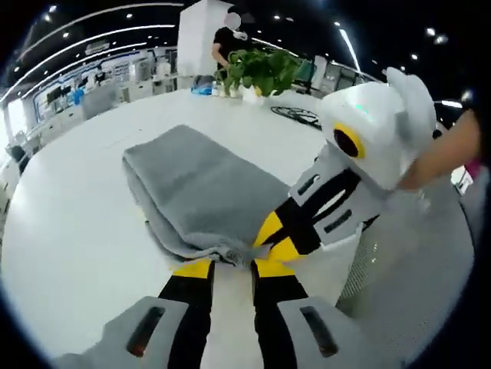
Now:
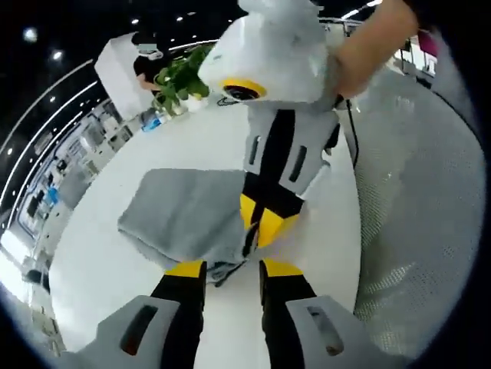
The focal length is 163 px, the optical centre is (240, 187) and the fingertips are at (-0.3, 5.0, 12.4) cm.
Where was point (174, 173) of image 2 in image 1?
[204, 140]
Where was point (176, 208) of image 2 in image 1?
[190, 173]
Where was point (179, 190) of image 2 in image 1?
[201, 158]
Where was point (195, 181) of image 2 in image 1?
[221, 159]
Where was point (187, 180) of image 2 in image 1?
[213, 154]
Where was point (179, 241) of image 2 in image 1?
[178, 204]
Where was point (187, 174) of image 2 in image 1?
[216, 148]
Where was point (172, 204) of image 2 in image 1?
[188, 167]
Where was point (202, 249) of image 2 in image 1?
[198, 226]
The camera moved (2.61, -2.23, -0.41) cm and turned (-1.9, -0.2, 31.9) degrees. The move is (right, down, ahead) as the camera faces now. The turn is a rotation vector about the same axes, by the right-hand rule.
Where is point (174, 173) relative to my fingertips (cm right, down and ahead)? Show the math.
In image 1: (204, 140)
Lens distortion: small
Corrected for the turn = (204, 140) rotated by (1.9, 0.2, -31.9) degrees = (183, 161)
Disparity in y = 161 - 173 = -12 px
Pixels from centre = 161 - 187 = -26 px
Depth = (focal length * move down - pixels from centre * move ahead) / disparity = (163 * (-2.23) - (-26) * (-0.41)) / (-12) = (-363.49 - 10.66) / (-12) = -374.15 / (-12) = 31.2 cm
Right of the camera ≈ -13.4 cm
Down from the camera ≈ -2.9 cm
Offset = (right, down, depth) - fingertips = (-13.4, -2.9, 31.2) - (-0.3, 5.0, 12.4) = (-13.1, -7.9, 18.8) cm
Between the fingers? no
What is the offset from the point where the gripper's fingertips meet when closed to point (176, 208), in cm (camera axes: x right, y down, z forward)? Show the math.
In image 1: (190, 173)
Lens distortion: too large to triangulate
Depth ≈ 25.8 cm
Right of the camera ≈ -10.8 cm
Down from the camera ≈ 3.5 cm
Offset = (right, down, depth) - fingertips = (-10.8, 3.5, 25.8) - (-0.3, 5.0, 12.4) = (-10.5, -1.5, 13.4) cm
Between the fingers? no
